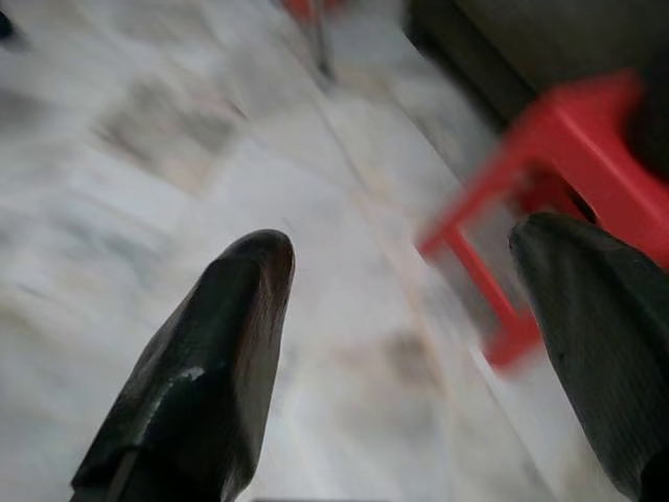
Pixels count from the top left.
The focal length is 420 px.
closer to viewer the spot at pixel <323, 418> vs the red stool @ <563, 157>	The red stool @ <563, 157>
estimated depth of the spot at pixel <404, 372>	32.4 inches
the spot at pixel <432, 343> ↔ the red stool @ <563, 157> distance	16.9 inches
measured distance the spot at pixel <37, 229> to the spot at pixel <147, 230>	8.4 inches
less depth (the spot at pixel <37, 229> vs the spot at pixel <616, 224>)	The spot at pixel <616, 224>
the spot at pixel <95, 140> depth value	37.0 inches
